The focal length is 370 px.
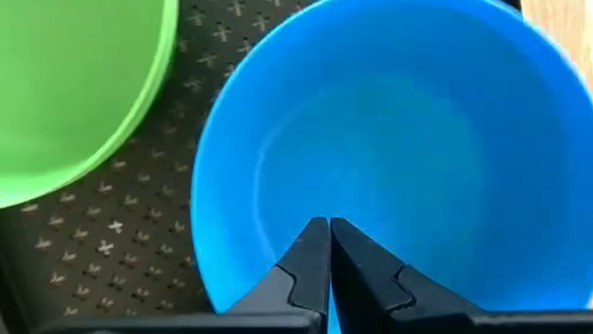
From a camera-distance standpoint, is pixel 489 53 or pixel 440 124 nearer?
pixel 489 53

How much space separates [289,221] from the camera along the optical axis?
5.95 inches

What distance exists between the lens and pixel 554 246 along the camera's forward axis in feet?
0.387

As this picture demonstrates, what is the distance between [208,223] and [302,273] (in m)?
0.053

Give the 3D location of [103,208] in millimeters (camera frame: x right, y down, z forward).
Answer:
(-80, 17, 155)

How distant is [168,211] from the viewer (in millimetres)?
157

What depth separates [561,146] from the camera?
116 mm

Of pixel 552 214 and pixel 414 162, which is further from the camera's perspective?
pixel 414 162

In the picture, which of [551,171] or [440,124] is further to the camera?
[440,124]

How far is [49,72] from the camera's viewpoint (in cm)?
14.0

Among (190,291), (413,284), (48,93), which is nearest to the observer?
(413,284)

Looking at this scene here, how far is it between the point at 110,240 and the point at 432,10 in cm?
14.9

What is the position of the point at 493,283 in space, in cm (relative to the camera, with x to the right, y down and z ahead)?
(7.2, 4.2, 13.3)

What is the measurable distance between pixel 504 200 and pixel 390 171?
0.043 m

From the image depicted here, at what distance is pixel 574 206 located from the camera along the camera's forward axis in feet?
0.373

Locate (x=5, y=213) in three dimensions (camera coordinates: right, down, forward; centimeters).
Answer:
(-11.9, 1.9, 15.3)

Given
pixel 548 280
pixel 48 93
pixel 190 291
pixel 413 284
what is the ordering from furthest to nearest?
pixel 190 291, pixel 48 93, pixel 548 280, pixel 413 284

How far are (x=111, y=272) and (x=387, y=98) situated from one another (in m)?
0.136

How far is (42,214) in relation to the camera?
15.4 cm

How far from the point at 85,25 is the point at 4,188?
0.214 ft

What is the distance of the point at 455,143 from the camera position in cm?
14.8

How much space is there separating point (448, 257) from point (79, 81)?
0.159 meters

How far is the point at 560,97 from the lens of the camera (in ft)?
0.364
